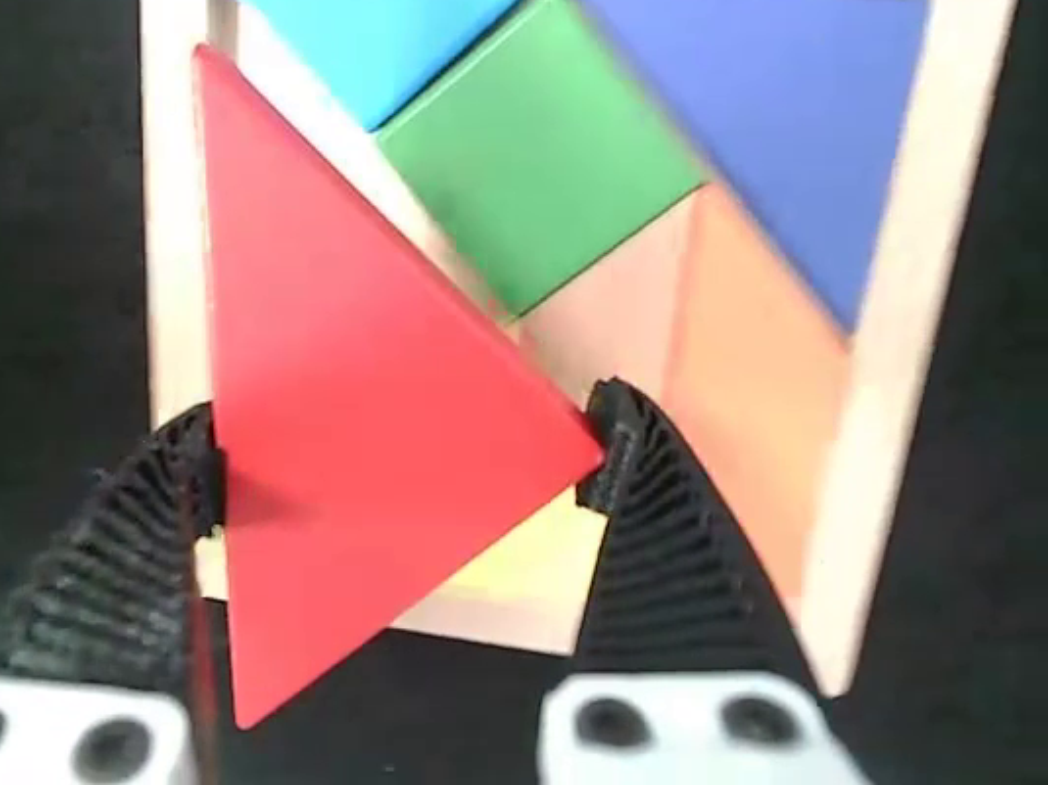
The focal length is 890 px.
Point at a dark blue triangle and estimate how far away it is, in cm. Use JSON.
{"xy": [776, 98], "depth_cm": 13.2}
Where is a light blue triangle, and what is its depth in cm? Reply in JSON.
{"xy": [379, 22], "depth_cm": 13.5}
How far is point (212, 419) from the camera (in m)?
0.124
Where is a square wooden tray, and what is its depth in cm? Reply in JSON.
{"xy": [171, 79], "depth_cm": 14.5}
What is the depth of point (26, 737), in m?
0.072
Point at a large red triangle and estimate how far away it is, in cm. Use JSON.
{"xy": [345, 433], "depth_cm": 12.3}
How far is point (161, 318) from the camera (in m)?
0.156
